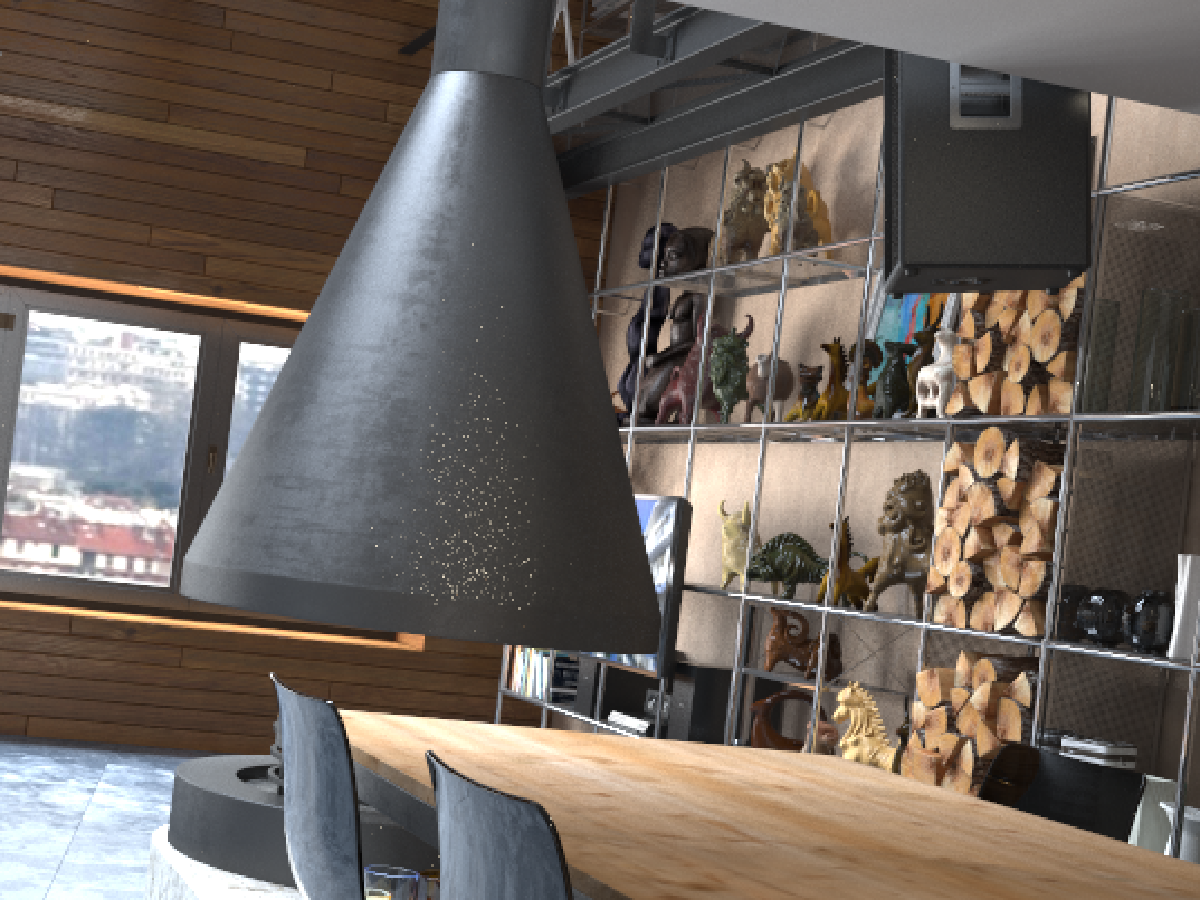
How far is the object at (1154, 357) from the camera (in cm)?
485.2
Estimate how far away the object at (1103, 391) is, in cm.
507.8
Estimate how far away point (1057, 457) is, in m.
5.129
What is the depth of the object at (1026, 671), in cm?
525.3
